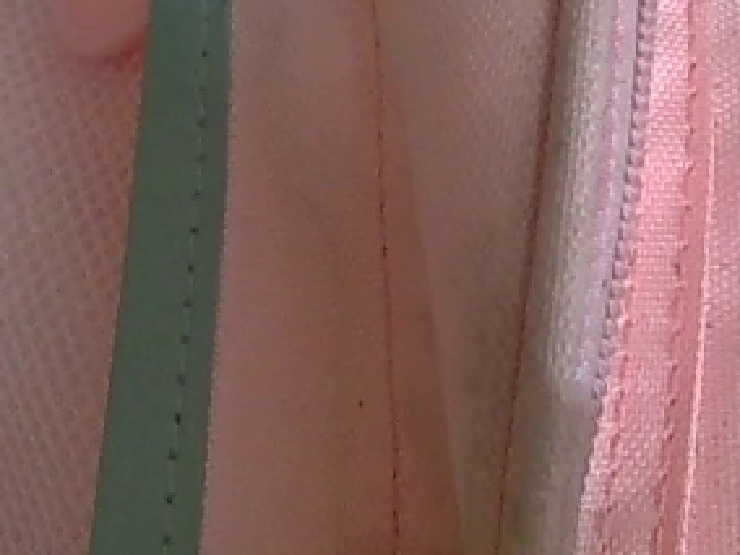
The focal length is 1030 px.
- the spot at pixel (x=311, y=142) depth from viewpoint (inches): 4.0
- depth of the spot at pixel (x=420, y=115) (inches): 3.6
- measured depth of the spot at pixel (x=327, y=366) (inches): 3.9
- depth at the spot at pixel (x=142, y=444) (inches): 4.0
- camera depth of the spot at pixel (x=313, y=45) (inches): 4.0
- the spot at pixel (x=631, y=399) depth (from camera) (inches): 3.7
